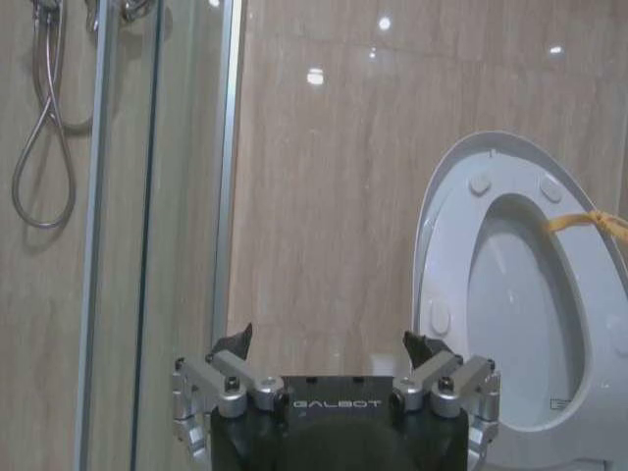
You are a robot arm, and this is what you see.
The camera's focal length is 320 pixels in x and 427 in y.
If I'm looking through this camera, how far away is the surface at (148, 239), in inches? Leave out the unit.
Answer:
17.6
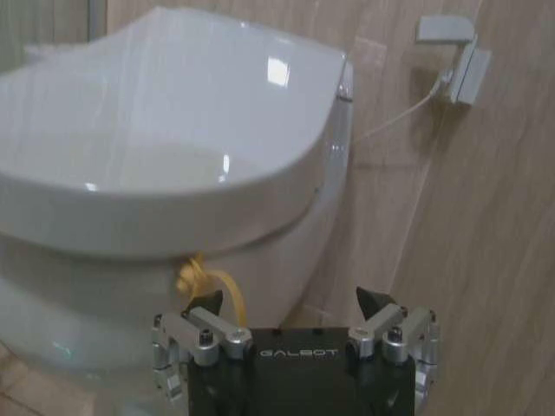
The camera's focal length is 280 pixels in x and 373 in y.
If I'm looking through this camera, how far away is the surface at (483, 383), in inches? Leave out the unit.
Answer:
17.0
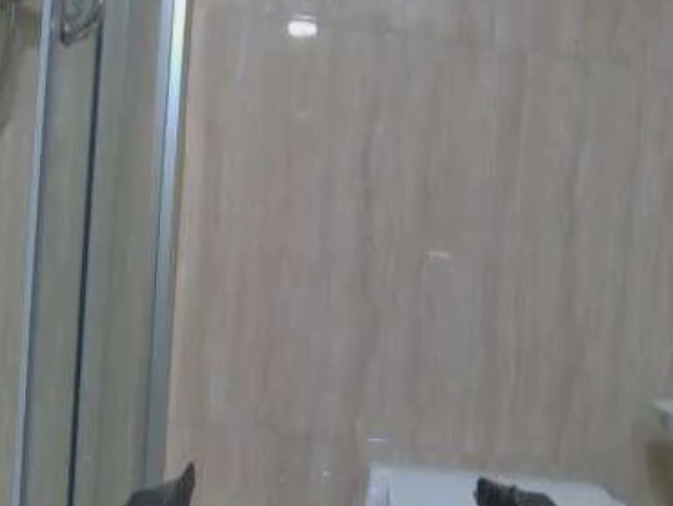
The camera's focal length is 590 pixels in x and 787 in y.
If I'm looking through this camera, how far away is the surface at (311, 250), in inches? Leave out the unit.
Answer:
43.6
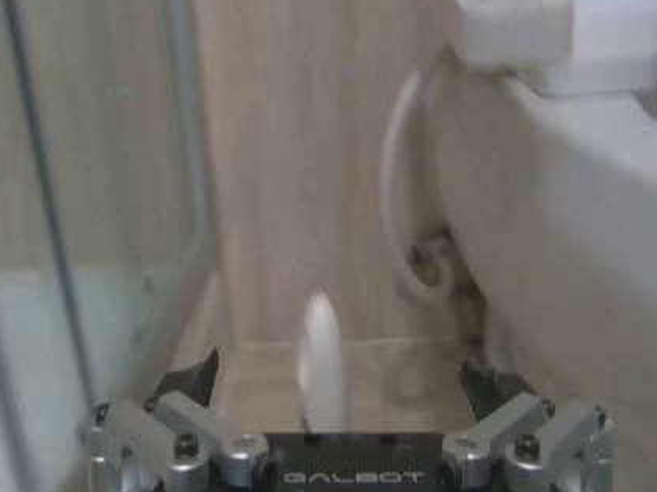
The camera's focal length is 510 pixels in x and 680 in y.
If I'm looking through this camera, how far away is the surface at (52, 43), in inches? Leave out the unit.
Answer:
16.8
